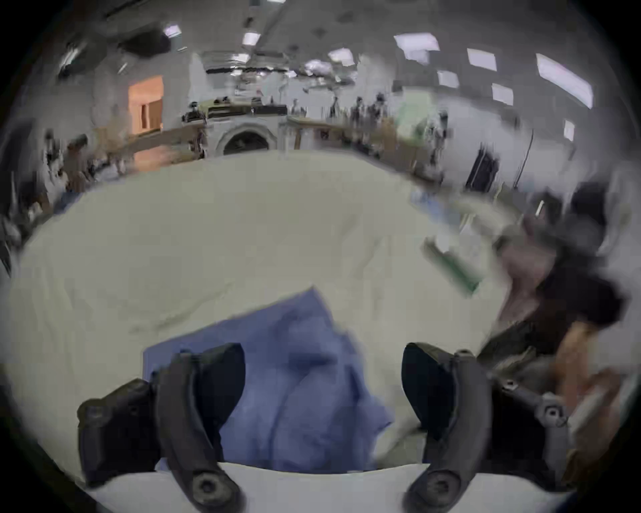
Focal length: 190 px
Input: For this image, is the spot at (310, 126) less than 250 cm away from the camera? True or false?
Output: True.
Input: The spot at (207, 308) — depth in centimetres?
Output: Around 20.0 cm.
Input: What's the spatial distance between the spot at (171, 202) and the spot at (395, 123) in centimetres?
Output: That's roughly 265.9 cm.
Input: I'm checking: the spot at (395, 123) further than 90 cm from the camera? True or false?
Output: True.
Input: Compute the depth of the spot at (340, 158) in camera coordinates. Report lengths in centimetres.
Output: Close to 90.3 cm.
